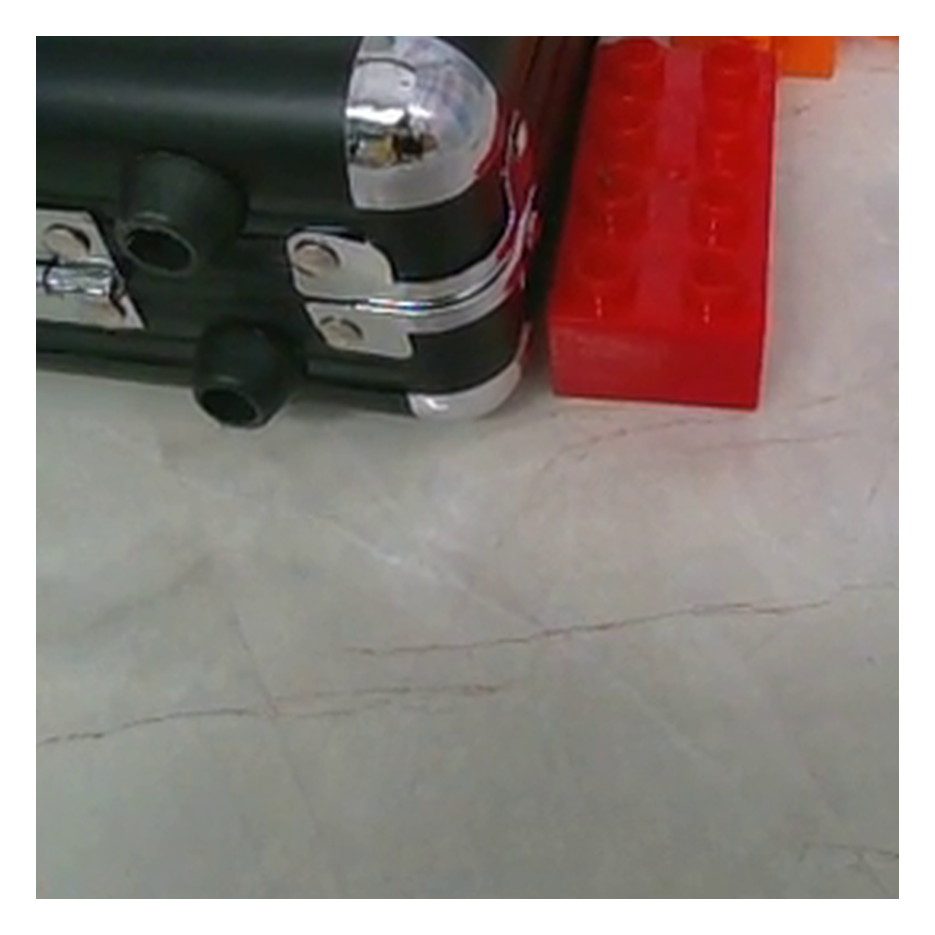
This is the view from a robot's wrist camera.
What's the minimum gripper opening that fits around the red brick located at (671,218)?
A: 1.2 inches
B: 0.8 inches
A
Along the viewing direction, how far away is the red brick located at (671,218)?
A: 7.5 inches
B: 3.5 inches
A
